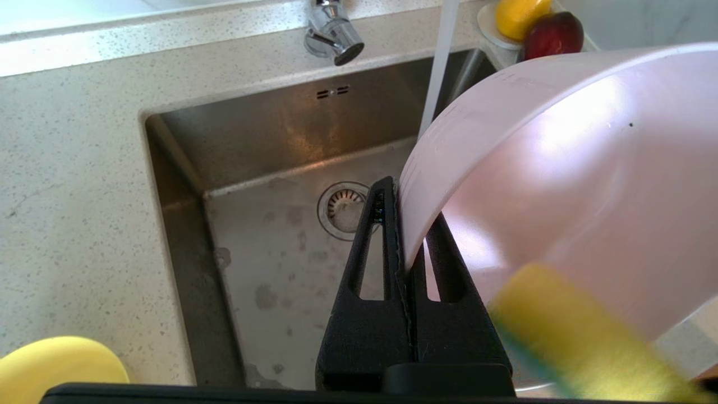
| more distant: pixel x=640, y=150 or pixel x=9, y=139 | Pixel x=9, y=139. |
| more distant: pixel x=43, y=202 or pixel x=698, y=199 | Pixel x=43, y=202. |
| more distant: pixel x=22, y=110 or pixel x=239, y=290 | Pixel x=239, y=290. |
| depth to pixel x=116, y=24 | 43.0 centimeters. |
